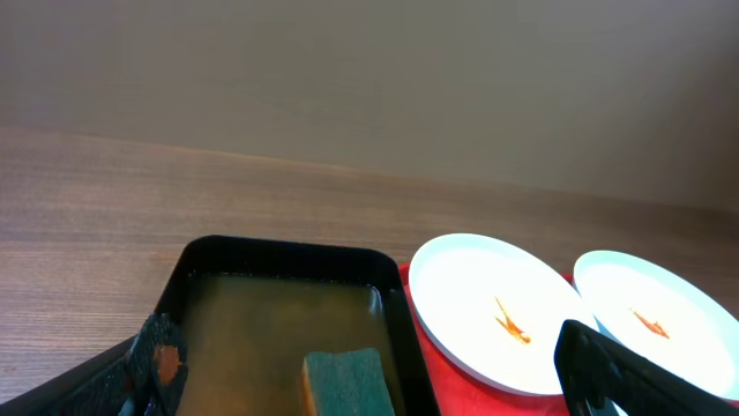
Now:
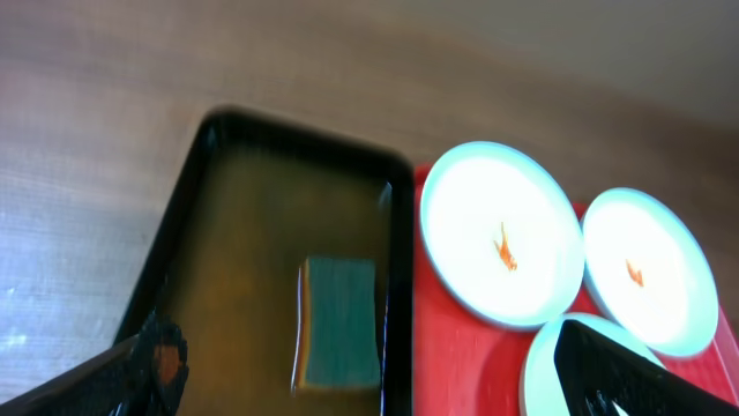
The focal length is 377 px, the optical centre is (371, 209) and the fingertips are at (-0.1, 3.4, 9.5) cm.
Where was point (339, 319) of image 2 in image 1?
[351, 413]
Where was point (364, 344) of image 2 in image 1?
out of view
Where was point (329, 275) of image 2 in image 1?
[331, 368]
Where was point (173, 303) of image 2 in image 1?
out of view
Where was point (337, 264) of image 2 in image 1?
[337, 356]
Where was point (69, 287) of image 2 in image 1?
out of view
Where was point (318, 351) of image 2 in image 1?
out of view
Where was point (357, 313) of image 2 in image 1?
[370, 403]
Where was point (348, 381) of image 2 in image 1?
out of view
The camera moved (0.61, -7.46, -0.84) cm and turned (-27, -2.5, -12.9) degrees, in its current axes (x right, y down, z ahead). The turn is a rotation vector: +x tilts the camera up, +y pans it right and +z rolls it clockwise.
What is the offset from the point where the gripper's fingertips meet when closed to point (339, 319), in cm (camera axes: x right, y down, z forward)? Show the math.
In image 1: (351, 413)
Lens distortion: small
Without the rotation = (351, 413) rotated by (27, 2.5, 12.9) degrees = (348, 213)
Parallax in y = 213 - 319 = -106 px
Pixels from centre = 213 - 209 = 4 px
Depth = (focal length × move down - pixels from centre × move ahead) / parallax = (377 × (-7.46) - 4 × (-0.84)) / (-106) = (-2812.42 - (-3.36)) / (-106) = -2809.06 / (-106) = 26.5 cm
Right of the camera = (x - centre x) × depth / focal length = (339 - 371) × 26.5 / 377 = -2.2 cm
Down from the camera = (y - centre y) × depth / focal length = (319 - 209) × 26.5 / 377 = 7.7 cm
Offset = (right, down, depth) - fingertips = (-2.2, 7.7, 26.5) - (-0.1, 3.4, 9.5) = (-2.1, 4.3, 17.0) cm
Would the fingertips close on that exact spot? no
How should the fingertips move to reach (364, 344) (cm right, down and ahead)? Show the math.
In image 1: out of view, so can't triangulate
Depth by eye ≈ 26.3 cm
Right of the camera = (x - centre x) × depth / focal length = (364 - 371) × 26.3 / 377 = -0.5 cm
Down from the camera = (y - centre y) × depth / focal length = (344 - 209) × 26.3 / 377 = 9.4 cm
Offset = (right, down, depth) - fingertips = (-0.5, 9.4, 26.3) - (-0.1, 3.4, 9.5) = (-0.4, 6.0, 16.8) cm
Would the fingertips close on that exact spot? no
